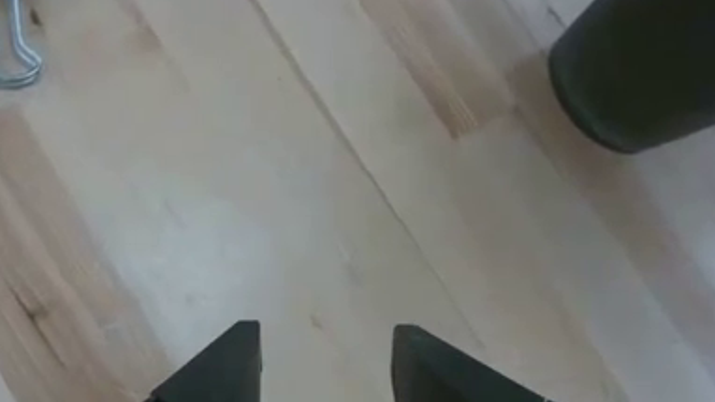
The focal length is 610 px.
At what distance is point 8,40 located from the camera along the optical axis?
17.4 cm

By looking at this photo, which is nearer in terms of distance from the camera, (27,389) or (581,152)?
(27,389)

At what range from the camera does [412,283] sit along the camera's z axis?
209 millimetres

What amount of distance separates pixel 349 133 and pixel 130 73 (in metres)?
0.078

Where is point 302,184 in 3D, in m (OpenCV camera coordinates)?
(-0.019, -0.005, 0.204)

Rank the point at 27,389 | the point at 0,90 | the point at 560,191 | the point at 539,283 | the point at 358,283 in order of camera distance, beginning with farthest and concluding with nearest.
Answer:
the point at 560,191, the point at 539,283, the point at 358,283, the point at 0,90, the point at 27,389

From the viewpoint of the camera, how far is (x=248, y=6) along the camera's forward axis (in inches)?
8.77

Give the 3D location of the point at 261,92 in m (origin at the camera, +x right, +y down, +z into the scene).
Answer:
(-0.034, -0.037, 0.210)

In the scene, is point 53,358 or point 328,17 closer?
point 53,358

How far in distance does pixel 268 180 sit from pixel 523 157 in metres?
0.114

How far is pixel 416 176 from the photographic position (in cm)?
22.8

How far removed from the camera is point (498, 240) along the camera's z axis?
0.773ft

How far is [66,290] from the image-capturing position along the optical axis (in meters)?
0.154

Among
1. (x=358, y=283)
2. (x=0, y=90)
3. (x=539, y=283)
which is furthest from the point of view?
(x=539, y=283)

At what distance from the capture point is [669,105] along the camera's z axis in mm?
255

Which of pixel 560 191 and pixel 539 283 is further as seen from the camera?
pixel 560 191

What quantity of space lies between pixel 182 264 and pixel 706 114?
206 mm

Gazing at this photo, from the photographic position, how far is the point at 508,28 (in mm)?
288

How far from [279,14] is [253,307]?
113mm

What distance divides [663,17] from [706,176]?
0.111 metres

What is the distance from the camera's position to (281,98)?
213 millimetres

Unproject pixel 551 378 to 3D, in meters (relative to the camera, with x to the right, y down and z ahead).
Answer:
(0.067, 0.063, 0.221)

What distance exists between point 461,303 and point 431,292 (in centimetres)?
1.2
